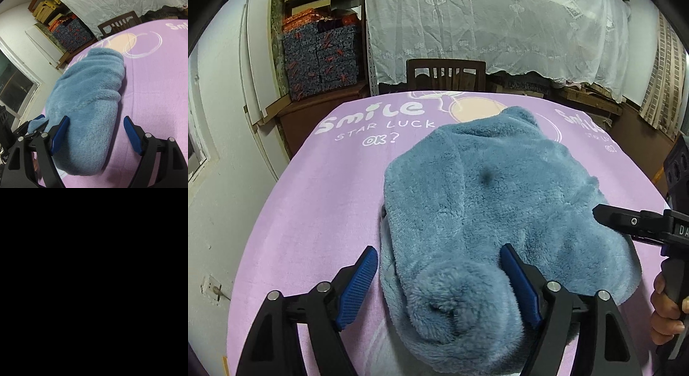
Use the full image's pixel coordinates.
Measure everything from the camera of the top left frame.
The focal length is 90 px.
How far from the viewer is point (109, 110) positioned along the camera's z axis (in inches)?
4.47

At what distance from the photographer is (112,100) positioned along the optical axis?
0.400 ft

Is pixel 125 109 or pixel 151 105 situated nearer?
pixel 151 105

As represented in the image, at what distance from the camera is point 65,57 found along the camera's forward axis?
4.378 feet

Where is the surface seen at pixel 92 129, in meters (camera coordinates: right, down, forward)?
(-0.002, 0.042, 0.100)

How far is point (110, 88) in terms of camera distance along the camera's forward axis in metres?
0.132

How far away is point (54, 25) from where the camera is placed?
99.4 centimetres

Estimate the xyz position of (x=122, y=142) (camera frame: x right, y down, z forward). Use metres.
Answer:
(0.041, 0.071, 0.113)

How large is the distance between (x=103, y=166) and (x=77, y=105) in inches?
4.13

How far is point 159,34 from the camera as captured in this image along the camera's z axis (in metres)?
0.199

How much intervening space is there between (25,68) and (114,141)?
54.00 inches

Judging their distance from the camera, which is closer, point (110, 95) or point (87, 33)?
point (110, 95)

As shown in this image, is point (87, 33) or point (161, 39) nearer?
point (161, 39)

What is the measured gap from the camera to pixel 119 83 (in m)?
0.142

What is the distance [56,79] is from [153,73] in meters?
1.335

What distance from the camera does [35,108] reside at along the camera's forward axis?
3.184 feet

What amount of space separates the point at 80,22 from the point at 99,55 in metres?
1.142
